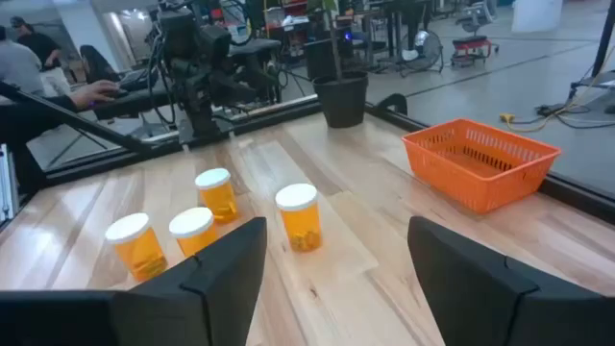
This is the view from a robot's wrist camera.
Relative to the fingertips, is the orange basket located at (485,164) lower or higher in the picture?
Higher.
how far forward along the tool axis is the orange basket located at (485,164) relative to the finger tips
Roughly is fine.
32 centimeters.
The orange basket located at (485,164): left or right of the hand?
Right.
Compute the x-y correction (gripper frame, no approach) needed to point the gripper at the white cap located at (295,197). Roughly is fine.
Left 2 centimeters, down 8 centimeters.
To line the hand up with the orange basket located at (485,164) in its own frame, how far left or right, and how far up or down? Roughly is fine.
Right 24 centimeters, down 8 centimeters.
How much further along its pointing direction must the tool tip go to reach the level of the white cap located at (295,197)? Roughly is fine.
21 centimeters.
